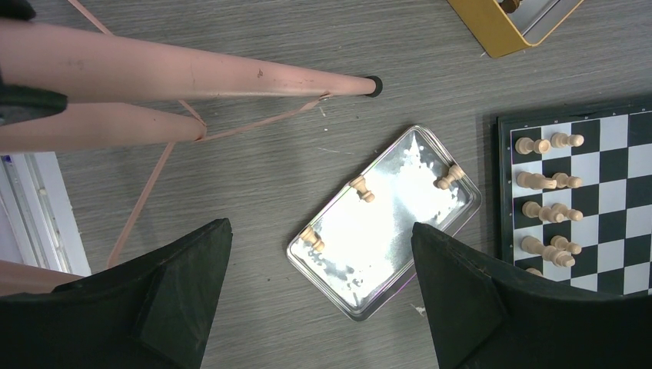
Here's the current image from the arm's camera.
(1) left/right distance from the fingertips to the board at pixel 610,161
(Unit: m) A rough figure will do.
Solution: The lateral offset of the board at pixel 610,161 from the gripper fingertips is 0.32 m to the right.
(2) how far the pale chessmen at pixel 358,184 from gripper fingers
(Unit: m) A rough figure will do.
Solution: The gap from the gripper tips to the pale chessmen at pixel 358,184 is around 0.18 m.
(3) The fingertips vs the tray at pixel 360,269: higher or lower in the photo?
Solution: In the photo, the fingertips appear higher than the tray at pixel 360,269.
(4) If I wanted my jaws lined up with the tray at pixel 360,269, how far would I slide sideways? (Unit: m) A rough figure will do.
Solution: Laterally, the tray at pixel 360,269 lies away from the gripper tips by 0.04 m to the right.
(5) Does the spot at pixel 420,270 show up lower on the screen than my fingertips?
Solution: Yes.
